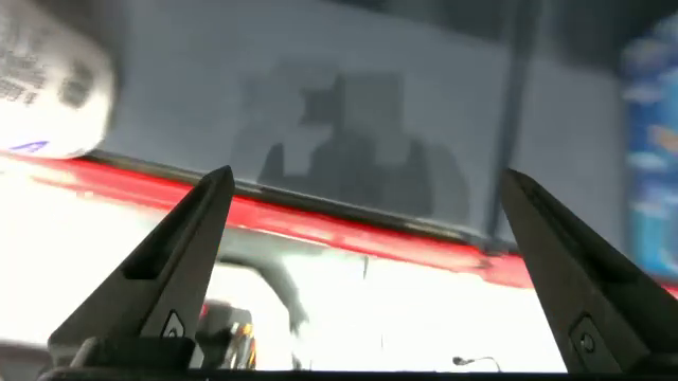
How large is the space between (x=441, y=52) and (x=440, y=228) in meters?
0.12

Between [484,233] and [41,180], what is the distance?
0.29 meters

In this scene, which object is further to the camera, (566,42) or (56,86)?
(566,42)

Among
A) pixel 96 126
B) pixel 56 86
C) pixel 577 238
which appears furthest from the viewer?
pixel 96 126

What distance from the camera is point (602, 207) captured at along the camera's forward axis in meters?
0.23

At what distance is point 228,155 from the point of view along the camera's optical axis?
229 mm

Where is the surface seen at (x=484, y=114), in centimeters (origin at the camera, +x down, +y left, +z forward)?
(-5.0, -10.1, 23.7)

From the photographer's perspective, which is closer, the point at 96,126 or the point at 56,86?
the point at 56,86

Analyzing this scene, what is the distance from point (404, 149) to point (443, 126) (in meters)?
0.03

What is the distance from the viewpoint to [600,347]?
75 mm

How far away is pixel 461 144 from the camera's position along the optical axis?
0.768 ft

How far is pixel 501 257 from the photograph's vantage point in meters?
0.23

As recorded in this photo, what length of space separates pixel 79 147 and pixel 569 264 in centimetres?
25.4

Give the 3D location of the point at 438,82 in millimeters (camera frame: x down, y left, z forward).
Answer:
(-73, -70, 238)

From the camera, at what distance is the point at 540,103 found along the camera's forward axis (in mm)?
239

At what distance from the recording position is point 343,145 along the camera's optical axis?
0.23m

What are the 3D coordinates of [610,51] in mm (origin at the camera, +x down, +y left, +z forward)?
(-97, -194, 244)

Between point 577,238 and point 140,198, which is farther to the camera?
point 140,198

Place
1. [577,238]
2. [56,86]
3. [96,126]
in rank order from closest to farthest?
[577,238] < [56,86] < [96,126]

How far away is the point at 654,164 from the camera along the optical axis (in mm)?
218

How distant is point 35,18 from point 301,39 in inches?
5.54

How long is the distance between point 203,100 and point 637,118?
0.29m

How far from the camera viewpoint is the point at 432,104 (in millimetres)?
236
